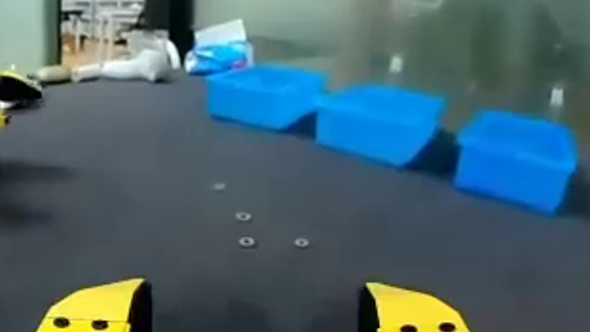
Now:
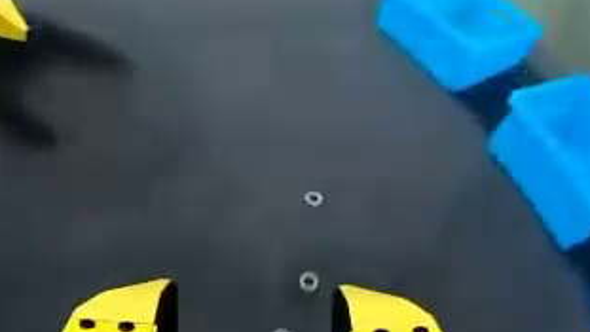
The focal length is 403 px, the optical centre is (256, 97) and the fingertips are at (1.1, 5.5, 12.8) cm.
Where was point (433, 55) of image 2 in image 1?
[255, 112]
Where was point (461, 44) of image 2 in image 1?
[272, 93]
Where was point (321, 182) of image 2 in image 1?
[237, 206]
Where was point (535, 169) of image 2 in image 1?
[355, 134]
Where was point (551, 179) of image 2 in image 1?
[367, 132]
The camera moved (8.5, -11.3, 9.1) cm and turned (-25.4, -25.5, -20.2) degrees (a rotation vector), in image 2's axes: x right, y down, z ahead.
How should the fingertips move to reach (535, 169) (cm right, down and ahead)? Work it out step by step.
Same point in image 1: (355, 134)
Lens distortion: too large to triangulate
Depth ≈ 23.3 cm
Right of the camera ≈ 19.9 cm
Down from the camera ≈ 5.2 cm
Offset = (right, down, depth) − fingertips = (19.9, 5.2, 23.3) − (1.1, 5.5, 12.8) = (18.8, -0.3, 10.5) cm
Between the fingers? no
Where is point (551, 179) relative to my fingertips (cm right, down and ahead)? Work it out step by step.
Same point in image 1: (367, 132)
Lens distortion: too large to triangulate
Depth ≈ 22.1 cm
Right of the camera ≈ 20.5 cm
Down from the camera ≈ 5.7 cm
Offset = (right, down, depth) − fingertips = (20.5, 5.7, 22.1) − (1.1, 5.5, 12.8) = (19.4, 0.2, 9.3) cm
Between the fingers? no
